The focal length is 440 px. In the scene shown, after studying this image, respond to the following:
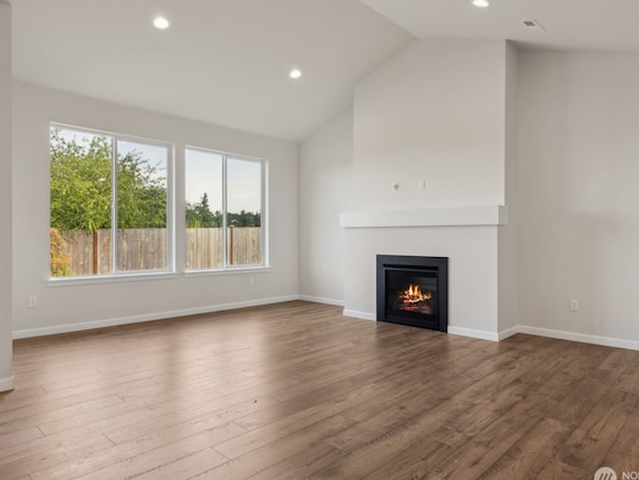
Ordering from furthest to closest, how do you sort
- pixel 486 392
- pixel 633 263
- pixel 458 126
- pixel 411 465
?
1. pixel 458 126
2. pixel 633 263
3. pixel 486 392
4. pixel 411 465

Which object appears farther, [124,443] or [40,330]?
[40,330]

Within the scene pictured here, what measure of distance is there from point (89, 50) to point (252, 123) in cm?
259

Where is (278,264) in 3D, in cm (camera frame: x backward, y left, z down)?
(-744, 68, 42)

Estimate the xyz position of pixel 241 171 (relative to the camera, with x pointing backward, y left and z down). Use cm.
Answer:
(-707, 123, -109)

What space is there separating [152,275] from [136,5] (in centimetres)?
319

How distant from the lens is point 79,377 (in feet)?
11.4

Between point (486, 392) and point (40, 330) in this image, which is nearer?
point (486, 392)

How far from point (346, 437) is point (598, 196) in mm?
3663

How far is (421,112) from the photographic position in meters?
5.39

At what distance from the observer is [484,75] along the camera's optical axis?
15.8ft

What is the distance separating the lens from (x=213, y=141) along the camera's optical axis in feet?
21.4

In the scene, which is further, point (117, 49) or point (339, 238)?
point (339, 238)

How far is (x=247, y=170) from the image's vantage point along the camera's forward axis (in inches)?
282

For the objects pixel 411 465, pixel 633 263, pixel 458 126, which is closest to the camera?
pixel 411 465

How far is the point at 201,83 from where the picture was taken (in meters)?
5.43

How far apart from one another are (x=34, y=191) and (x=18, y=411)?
290cm

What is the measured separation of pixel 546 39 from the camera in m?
4.36

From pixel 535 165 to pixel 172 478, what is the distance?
15.0ft

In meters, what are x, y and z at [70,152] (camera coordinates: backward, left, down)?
(-5.24, 2.92, -1.03)

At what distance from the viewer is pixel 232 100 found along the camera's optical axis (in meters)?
5.95

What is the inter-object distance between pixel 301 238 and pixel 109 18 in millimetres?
4454

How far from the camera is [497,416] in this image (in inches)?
105
